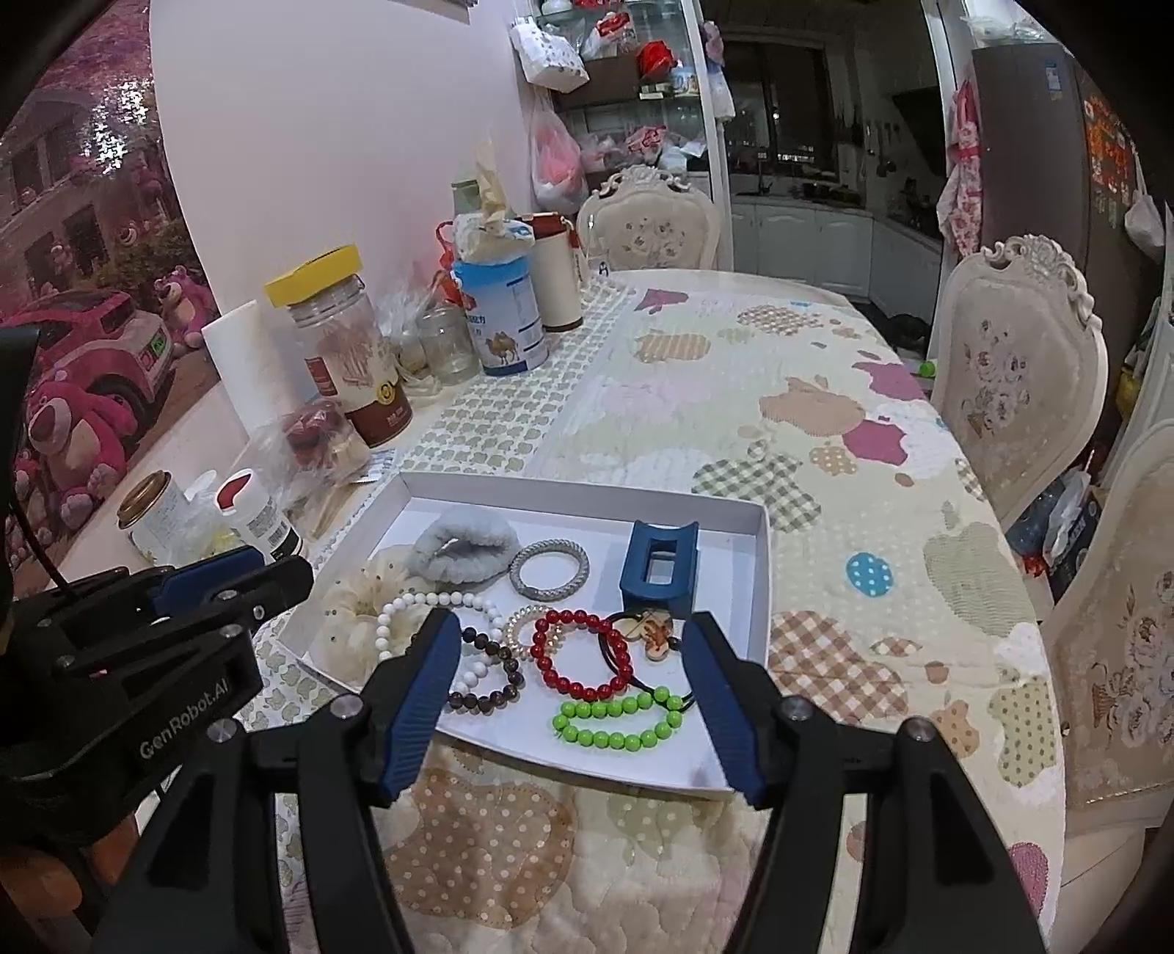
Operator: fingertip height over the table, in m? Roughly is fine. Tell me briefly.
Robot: The tips are 0.15 metres up.
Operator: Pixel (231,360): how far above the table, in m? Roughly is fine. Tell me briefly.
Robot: Its height is 0.18 metres.
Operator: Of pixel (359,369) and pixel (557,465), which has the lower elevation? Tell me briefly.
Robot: Pixel (557,465) is lower.
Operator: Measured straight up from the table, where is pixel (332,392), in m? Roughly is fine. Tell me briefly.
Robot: It's 0.09 metres up.
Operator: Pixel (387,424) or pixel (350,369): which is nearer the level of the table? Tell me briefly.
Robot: It's pixel (387,424).
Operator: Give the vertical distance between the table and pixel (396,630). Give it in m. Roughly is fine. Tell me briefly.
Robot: Its height is 0.03 metres.
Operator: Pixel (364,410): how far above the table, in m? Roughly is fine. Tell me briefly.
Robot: Its height is 0.05 metres.
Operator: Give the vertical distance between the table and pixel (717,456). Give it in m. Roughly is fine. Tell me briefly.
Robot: Its height is 0.00 metres.
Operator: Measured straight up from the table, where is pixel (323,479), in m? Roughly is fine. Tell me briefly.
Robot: It's 0.03 metres up.
